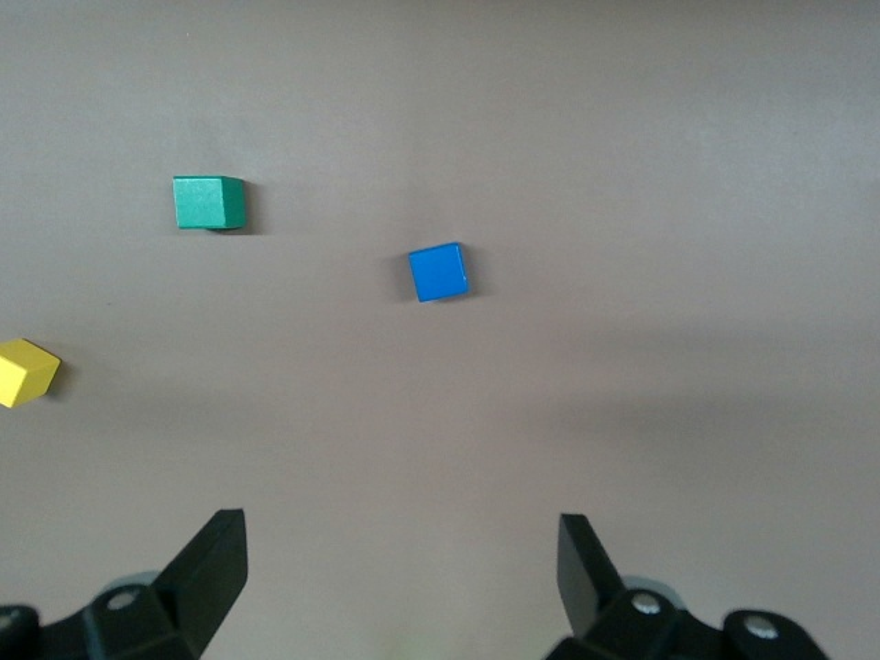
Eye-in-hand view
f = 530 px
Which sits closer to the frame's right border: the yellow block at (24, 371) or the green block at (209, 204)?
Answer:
The green block
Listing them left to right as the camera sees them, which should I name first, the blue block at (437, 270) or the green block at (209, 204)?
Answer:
The green block
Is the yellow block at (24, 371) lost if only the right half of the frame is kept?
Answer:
Yes
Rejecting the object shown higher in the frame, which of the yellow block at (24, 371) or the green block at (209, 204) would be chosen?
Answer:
The yellow block
